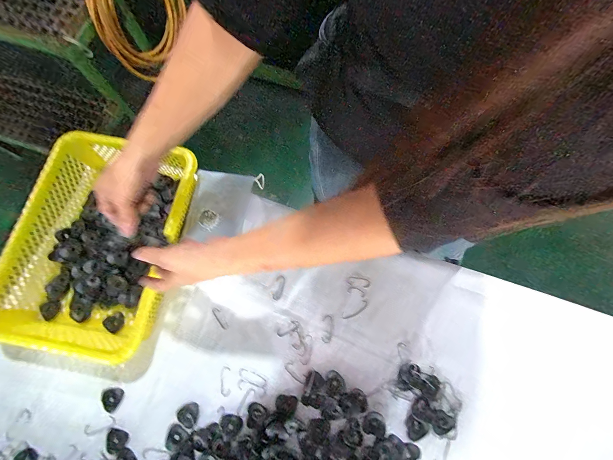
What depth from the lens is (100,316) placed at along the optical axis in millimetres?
497

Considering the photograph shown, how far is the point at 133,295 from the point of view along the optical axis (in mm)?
495

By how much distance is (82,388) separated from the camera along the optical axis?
46.4 cm

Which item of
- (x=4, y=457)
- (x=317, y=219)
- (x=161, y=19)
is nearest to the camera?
(x=317, y=219)

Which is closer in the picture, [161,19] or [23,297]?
[23,297]

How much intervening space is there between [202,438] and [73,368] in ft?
0.804

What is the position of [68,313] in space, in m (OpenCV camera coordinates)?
(-0.424, 0.150, 0.503)

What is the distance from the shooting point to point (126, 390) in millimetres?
468

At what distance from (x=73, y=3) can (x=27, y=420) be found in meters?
1.134

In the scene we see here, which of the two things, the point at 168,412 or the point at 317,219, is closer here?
the point at 317,219

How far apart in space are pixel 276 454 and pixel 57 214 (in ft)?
1.807

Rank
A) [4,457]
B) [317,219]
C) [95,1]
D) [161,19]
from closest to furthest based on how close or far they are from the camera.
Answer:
[317,219] < [4,457] < [95,1] < [161,19]

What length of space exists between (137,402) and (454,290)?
22.58 inches

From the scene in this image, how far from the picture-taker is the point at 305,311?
0.501 m

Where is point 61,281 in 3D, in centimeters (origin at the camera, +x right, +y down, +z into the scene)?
(-44.6, 9.4, 51.4)

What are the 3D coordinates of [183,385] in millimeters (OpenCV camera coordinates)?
(-205, 260, 470)

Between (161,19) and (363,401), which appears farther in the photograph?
(161,19)

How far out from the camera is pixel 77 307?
0.495 meters

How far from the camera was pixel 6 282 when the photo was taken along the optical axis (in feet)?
1.469

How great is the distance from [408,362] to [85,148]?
70.5 cm

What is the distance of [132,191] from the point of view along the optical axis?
1.175 ft

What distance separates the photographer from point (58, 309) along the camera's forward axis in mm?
511

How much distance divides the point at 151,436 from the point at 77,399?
0.140 metres
